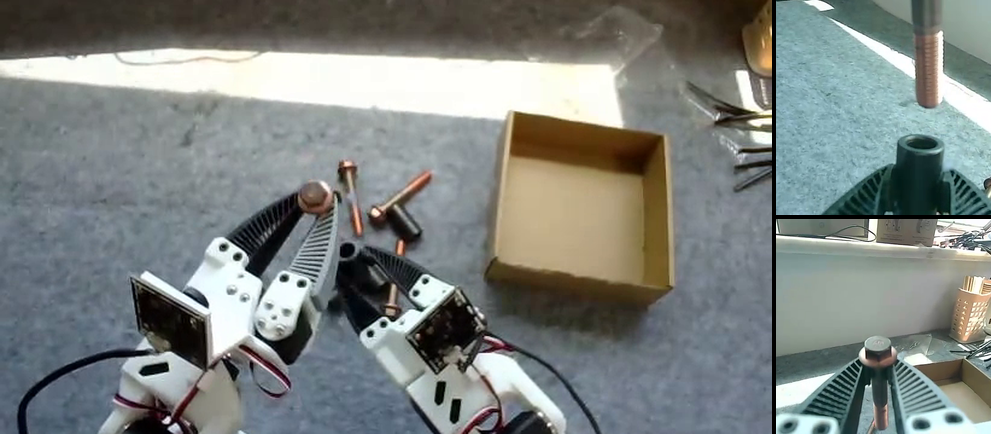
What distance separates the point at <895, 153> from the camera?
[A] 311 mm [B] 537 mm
A
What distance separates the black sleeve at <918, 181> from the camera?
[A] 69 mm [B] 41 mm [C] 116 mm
C
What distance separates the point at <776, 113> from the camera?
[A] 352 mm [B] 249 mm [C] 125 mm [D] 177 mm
A
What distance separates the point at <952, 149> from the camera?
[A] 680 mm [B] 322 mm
B
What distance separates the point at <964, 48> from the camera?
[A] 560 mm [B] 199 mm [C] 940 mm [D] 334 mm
A
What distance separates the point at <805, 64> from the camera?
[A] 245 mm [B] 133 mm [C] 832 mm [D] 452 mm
D
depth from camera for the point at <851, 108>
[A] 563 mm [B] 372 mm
B
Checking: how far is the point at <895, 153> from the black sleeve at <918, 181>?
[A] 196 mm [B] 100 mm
A
